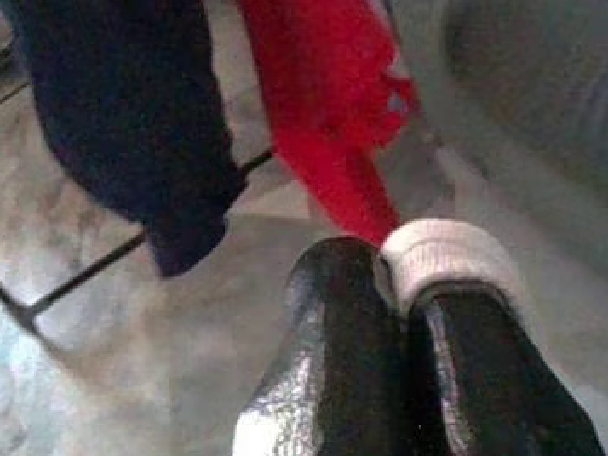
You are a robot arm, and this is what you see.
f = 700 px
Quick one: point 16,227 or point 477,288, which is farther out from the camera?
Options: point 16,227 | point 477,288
point 16,227
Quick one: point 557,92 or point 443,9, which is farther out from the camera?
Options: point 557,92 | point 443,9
point 443,9
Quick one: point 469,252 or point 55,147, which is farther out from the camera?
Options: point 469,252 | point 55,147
point 55,147
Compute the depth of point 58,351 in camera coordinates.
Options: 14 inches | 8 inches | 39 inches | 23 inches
39 inches
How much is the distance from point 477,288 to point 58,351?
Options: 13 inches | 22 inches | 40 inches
40 inches
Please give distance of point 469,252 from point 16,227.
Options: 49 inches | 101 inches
49 inches
